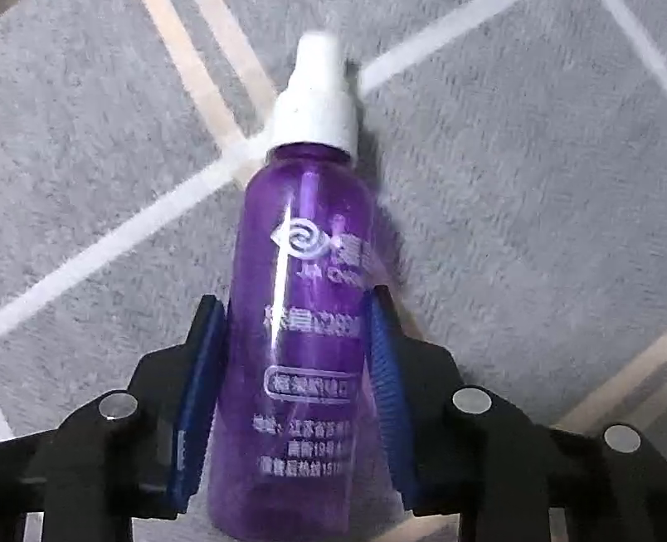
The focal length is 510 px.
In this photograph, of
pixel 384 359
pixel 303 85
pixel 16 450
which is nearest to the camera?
pixel 16 450

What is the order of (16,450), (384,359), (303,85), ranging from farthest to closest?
(303,85) > (384,359) > (16,450)

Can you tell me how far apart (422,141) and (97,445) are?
0.362 feet

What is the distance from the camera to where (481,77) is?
13.6cm

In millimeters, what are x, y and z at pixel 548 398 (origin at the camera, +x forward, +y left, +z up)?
(134, -61, -38)

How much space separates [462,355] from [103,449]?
0.318 feet

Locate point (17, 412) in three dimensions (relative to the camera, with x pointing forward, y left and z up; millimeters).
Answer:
(138, 100, -50)

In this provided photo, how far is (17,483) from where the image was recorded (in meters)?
0.062

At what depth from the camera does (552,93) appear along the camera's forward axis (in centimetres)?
13.5

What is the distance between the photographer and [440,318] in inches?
5.35

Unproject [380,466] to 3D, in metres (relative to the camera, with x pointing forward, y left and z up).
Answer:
(0.136, -0.014, -0.055)

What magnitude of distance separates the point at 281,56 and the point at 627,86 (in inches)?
4.28

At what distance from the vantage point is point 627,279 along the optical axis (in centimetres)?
13.3

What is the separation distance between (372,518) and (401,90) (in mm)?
123

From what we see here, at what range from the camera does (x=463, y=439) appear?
0.075 meters

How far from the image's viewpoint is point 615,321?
5.24 inches

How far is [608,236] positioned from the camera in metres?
0.133

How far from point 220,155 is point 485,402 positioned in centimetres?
9.8

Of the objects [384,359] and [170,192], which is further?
[170,192]

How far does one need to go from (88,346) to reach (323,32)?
0.117 meters

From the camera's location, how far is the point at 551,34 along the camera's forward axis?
0.134 m

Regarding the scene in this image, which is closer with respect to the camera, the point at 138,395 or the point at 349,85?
the point at 138,395

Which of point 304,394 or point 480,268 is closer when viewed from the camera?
point 304,394
